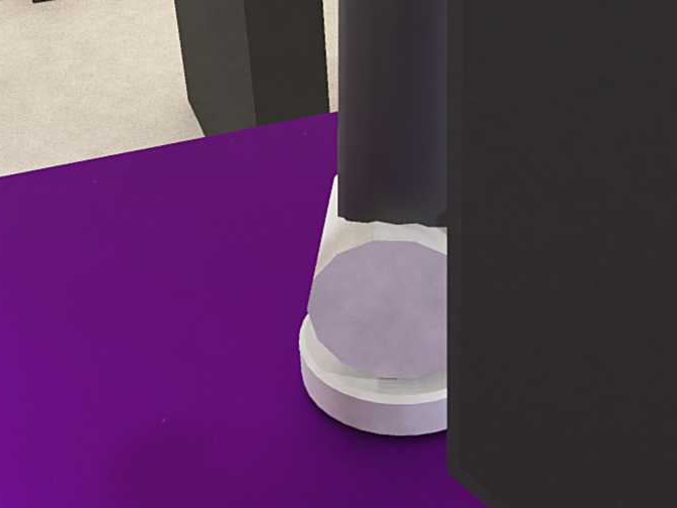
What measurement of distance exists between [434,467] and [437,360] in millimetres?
68

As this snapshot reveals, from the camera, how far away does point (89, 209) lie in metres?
1.03

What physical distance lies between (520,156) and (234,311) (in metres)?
0.51

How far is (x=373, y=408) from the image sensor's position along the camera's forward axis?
2.506 ft

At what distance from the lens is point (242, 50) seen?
2.14m

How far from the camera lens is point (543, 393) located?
0.46m

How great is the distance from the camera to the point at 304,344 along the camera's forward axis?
2.647 feet

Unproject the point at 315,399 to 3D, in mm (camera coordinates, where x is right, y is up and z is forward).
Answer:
(-15, -98, 801)

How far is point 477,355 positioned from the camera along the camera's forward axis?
1.601ft

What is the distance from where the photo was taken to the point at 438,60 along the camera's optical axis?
2.143 ft

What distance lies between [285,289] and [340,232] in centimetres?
19.4

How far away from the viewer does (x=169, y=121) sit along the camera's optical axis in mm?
2933

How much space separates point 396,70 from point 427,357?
192 mm

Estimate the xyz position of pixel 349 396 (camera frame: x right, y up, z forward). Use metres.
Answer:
(0.007, -0.092, 0.768)

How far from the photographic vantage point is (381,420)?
0.77 metres

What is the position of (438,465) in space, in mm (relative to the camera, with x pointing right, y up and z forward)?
(64, -134, 754)
